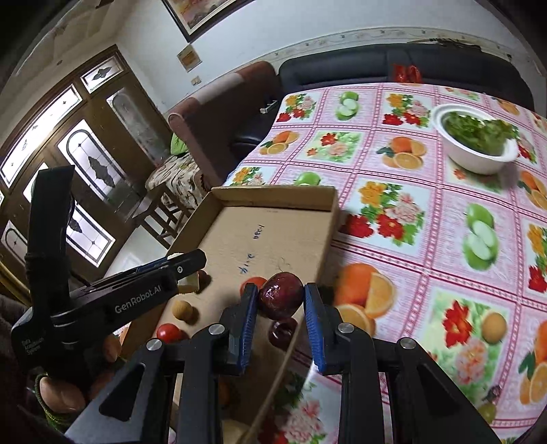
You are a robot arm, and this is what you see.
| the surface at 298,105 distance to camera | 41.9cm |
| depth at the surface at 351,171 | 28.2cm |
| camera depth of the surface at 186,237 | 29.1cm |
| Euclidean distance the surface at 186,237 to the surface at 333,71 | 137.9cm |
| farther item, the surface at 103,228 vs the surface at 333,71 | the surface at 103,228 |
| range delta the surface at 159,97 minus the surface at 203,192 | 72.6cm |
| the surface at 298,105 / the surface at 159,97 distance | 313.0cm |
